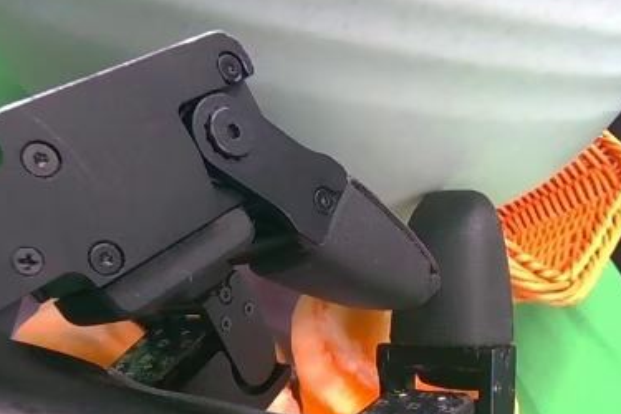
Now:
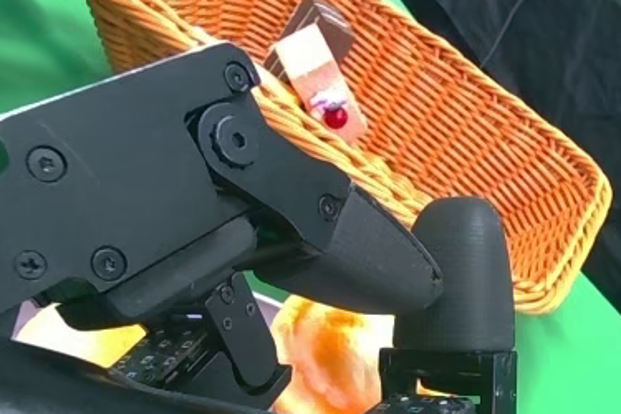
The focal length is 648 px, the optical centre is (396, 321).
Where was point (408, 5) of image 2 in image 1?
out of view
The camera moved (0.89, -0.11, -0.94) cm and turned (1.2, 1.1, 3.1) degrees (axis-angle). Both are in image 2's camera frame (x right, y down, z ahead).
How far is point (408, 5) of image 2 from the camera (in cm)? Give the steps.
Same point in image 1: out of view, so can't triangulate
Depth ≈ 113.0 cm
